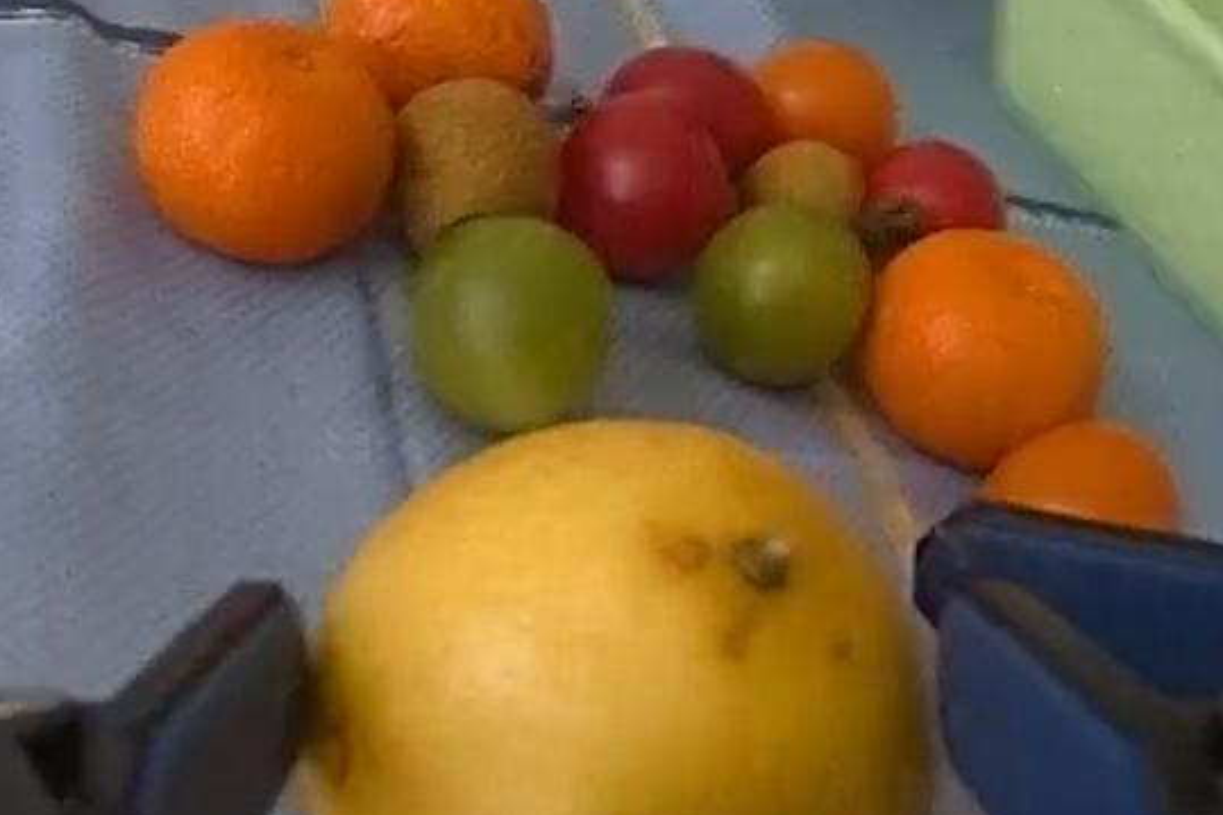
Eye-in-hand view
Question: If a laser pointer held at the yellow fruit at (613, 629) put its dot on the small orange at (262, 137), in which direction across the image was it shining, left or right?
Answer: left

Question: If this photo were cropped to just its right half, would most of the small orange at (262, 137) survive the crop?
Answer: no

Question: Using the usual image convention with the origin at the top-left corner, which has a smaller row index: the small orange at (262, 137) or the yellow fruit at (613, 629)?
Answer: the small orange

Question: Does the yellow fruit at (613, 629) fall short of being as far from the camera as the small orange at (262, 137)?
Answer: yes

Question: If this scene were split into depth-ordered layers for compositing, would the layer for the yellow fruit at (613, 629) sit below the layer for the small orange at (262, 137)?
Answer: no

